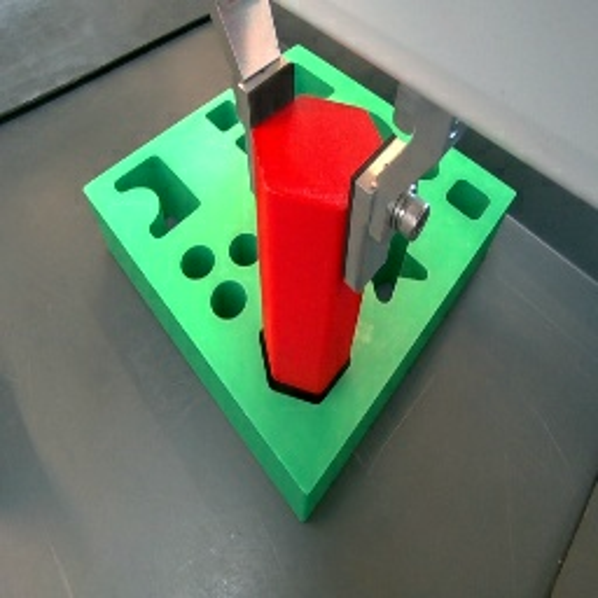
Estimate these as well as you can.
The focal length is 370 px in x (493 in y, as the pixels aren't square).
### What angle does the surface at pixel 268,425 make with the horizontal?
1 deg

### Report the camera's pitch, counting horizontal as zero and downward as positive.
54 deg

